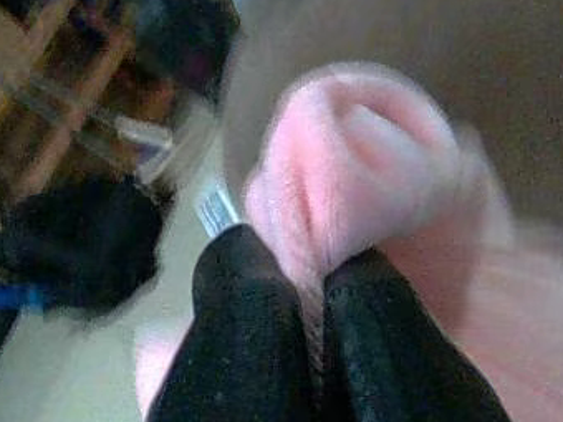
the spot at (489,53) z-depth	25.4 cm.
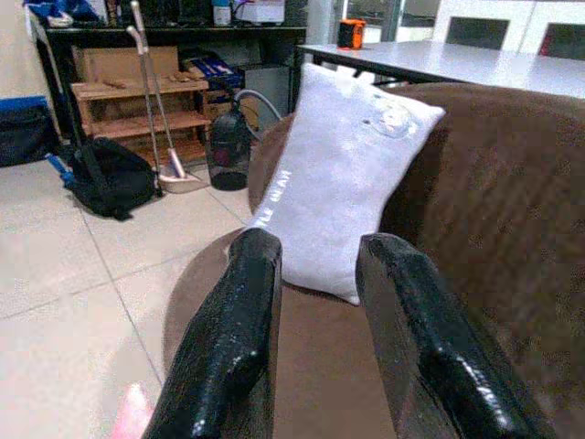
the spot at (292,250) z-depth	62.9 cm.
